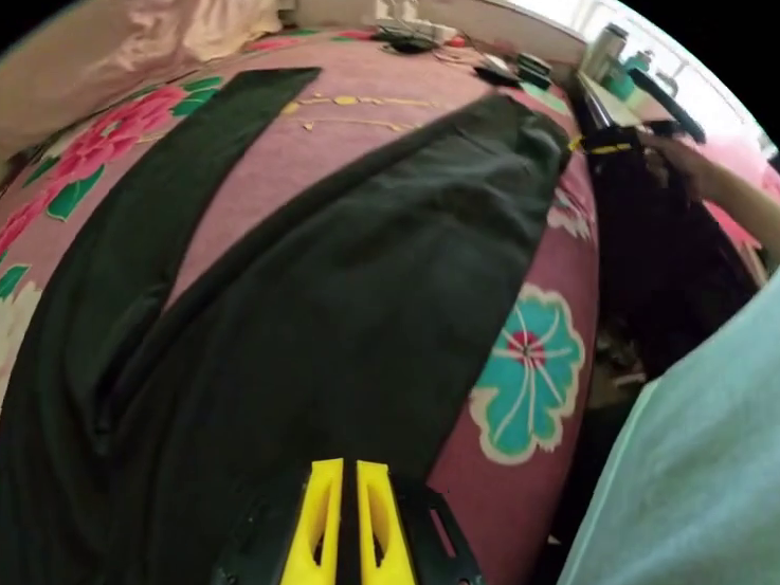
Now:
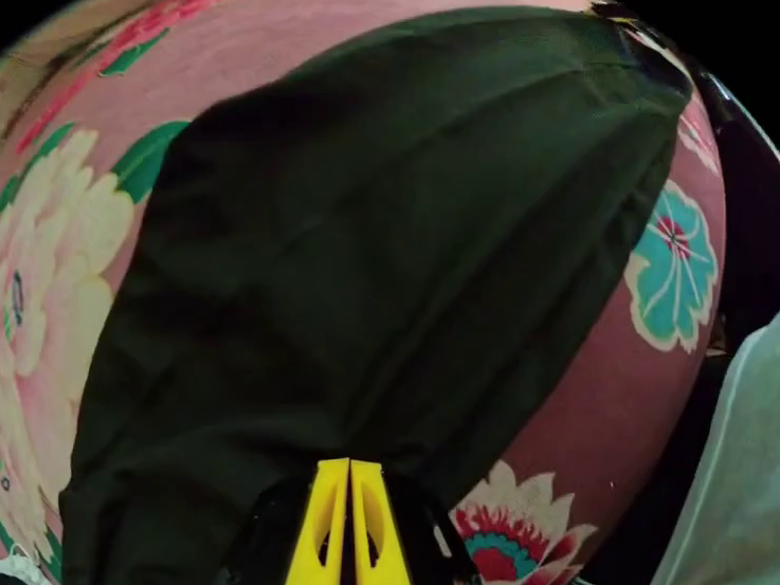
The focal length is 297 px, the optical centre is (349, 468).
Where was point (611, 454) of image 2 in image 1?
[483, 562]
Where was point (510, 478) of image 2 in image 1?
out of view
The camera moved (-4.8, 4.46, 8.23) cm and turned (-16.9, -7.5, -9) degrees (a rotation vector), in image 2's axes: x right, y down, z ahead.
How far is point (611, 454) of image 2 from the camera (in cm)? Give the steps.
Match in image 1: (483, 562)
Lens distortion: too large to triangulate
Depth ≈ 17.4 cm
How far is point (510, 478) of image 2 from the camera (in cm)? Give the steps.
Match in image 1: out of view, so can't triangulate
Depth ≈ 19.1 cm
